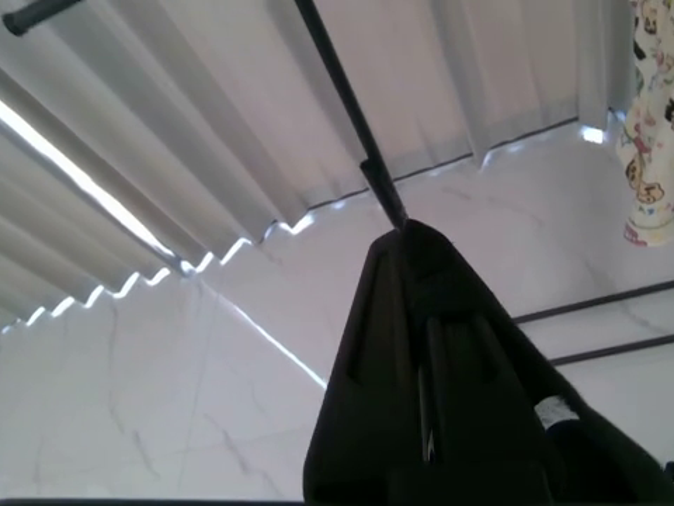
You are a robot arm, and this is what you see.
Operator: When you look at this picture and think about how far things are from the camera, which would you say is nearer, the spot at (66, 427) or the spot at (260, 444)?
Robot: the spot at (260, 444)
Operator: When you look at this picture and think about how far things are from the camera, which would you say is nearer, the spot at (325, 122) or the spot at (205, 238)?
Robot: the spot at (325, 122)
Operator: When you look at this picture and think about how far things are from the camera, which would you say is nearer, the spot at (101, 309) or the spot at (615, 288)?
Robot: the spot at (615, 288)
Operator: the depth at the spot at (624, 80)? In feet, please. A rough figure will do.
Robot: 4 feet
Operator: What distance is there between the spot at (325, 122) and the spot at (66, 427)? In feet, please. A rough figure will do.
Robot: 5 feet
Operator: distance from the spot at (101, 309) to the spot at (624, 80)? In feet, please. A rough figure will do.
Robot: 7 feet
